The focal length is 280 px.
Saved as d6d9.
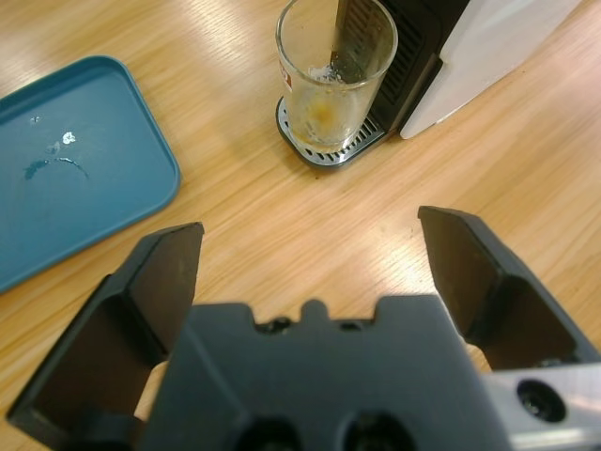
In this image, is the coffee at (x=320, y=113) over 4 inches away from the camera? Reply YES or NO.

YES

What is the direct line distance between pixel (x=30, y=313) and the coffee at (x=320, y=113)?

Roughly 11.2 inches

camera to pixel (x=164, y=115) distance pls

Roughly 10.4 inches

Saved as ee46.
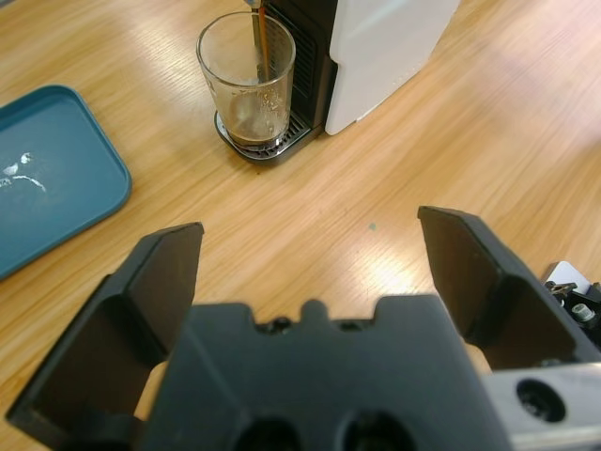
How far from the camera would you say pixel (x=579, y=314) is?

Roughly 9.9 inches

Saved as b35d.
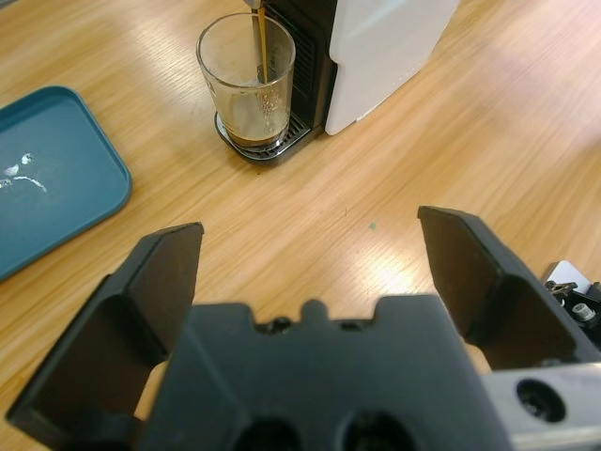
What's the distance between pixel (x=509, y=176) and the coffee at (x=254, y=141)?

Roughly 11.8 inches

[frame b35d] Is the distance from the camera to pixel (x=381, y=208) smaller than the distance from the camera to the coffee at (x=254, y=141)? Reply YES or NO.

NO

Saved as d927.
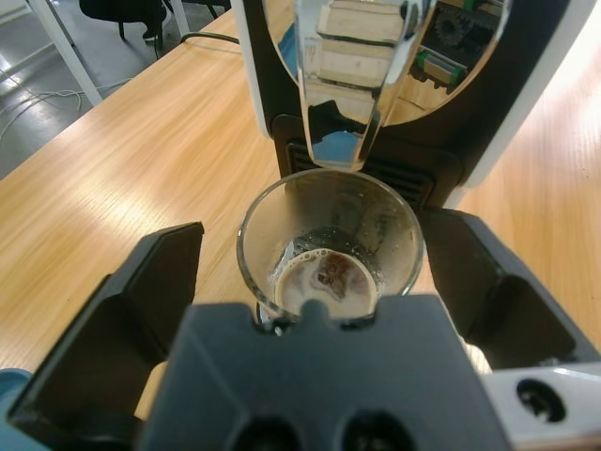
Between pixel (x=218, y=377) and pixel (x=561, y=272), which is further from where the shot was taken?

Pixel (x=561, y=272)

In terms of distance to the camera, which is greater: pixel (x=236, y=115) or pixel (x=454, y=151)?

Pixel (x=236, y=115)

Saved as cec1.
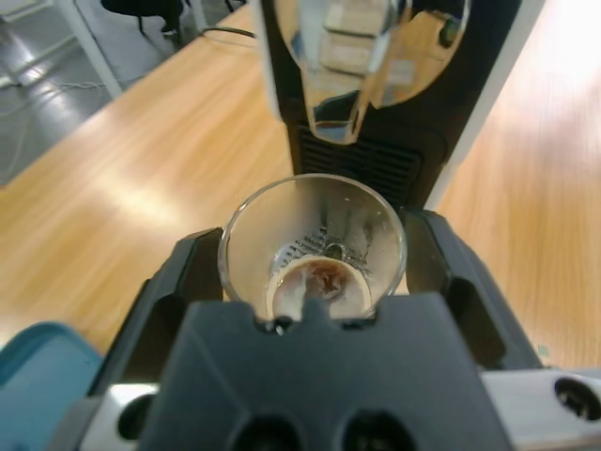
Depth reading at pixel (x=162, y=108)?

Roughly 13.9 inches

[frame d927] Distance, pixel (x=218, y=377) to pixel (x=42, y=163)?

Roughly 14.9 inches

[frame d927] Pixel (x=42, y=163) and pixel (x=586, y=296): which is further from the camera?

Pixel (x=42, y=163)

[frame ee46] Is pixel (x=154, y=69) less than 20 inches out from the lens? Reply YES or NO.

YES

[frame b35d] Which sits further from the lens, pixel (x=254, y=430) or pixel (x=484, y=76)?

Pixel (x=484, y=76)

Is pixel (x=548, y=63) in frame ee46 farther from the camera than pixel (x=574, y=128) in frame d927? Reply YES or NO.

YES

